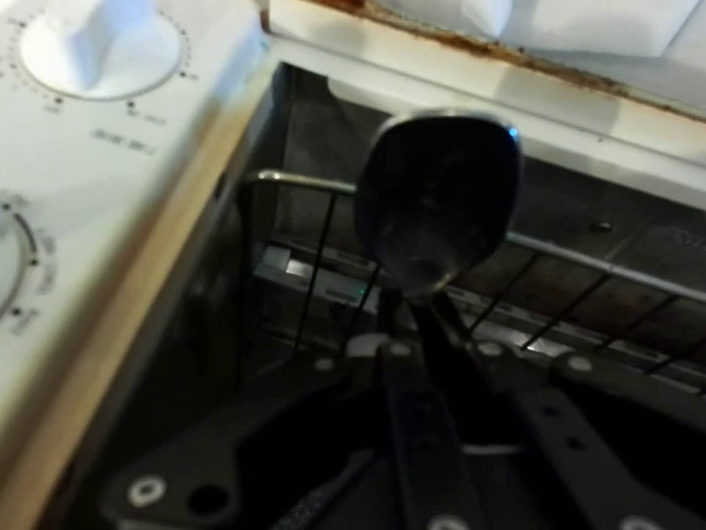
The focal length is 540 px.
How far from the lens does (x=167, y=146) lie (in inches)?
5.01

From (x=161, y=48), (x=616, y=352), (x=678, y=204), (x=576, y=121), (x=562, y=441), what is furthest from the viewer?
(x=616, y=352)

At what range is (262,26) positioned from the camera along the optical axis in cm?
16.4

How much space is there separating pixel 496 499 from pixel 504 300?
0.157 meters

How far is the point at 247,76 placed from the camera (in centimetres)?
15.6

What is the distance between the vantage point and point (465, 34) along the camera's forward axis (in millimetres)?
153

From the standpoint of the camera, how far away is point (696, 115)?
169mm

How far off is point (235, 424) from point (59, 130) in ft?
0.264

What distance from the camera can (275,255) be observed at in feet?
0.769

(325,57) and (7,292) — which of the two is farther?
(325,57)

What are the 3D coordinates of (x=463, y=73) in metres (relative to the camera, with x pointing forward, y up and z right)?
(0.159, 0.056, 0.032)

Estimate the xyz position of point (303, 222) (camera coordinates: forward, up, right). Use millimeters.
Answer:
(232, 18, -22)

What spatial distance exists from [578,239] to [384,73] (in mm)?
103

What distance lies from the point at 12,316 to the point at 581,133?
0.156 meters

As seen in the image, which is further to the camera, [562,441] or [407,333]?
[407,333]

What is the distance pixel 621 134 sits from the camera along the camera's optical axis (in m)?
0.163

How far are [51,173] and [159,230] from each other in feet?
0.085

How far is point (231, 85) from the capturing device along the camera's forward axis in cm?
15.0

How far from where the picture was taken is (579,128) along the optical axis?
0.539 feet

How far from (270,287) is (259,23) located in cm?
10.7

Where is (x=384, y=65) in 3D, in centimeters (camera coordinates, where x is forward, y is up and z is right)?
(16.2, 6.0, 0.9)

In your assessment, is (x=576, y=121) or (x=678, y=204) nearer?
(x=576, y=121)

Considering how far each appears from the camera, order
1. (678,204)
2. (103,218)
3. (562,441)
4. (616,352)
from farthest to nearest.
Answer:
(616,352) > (678,204) > (103,218) > (562,441)
